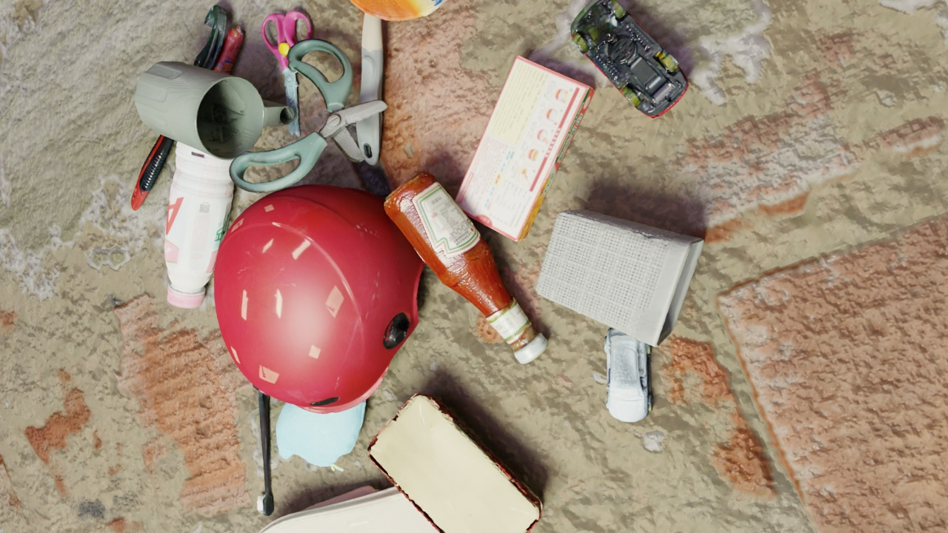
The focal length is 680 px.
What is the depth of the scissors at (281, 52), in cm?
74.1
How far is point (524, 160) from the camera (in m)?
0.629
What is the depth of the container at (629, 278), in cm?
58.9
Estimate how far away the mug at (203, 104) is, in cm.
71.4
